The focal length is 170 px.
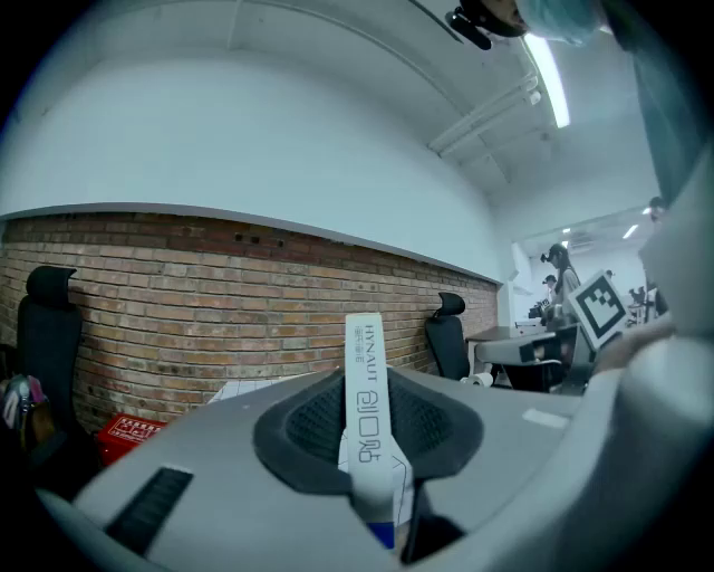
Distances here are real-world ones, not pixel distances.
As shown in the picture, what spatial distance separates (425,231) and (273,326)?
3.741ft

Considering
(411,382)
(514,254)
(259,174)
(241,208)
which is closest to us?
(411,382)

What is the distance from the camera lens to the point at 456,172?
1830 millimetres

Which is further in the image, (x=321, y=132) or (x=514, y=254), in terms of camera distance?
(x=514, y=254)

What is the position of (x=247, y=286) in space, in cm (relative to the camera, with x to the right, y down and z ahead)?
(-49.4, 0.7, 66.5)

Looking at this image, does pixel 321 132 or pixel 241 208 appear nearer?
pixel 241 208

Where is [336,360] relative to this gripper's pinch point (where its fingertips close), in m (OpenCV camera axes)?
(-0.126, 0.337, 0.717)

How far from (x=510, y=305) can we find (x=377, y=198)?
2648 mm

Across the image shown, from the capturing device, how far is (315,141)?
78.0cm

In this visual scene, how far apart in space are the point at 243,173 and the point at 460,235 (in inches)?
68.98

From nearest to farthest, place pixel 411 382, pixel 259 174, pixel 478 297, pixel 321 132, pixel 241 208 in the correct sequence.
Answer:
pixel 411 382, pixel 241 208, pixel 259 174, pixel 321 132, pixel 478 297

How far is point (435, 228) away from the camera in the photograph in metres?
1.243

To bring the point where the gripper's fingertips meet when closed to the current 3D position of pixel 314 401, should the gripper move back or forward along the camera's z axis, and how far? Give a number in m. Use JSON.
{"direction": "back", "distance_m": 0.038}

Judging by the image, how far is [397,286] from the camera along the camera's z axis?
1.118m

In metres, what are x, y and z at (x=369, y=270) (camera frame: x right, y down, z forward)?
(0.065, -0.086, 1.018)

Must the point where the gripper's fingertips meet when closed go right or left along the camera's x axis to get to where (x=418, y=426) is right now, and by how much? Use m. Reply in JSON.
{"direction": "right", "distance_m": 0.022}

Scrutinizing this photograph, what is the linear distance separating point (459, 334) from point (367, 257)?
0.991 metres

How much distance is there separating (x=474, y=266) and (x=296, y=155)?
5.986ft

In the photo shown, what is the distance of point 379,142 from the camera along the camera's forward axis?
1079 millimetres

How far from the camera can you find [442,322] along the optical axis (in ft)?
3.893

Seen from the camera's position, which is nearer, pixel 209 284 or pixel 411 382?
pixel 411 382

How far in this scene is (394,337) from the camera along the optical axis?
104.5 centimetres

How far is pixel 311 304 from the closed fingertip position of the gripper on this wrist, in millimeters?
739

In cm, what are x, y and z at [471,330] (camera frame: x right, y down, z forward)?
(123.7, 49.8, 162.8)

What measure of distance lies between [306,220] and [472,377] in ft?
4.823

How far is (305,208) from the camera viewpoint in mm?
705

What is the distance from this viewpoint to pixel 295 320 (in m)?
0.755
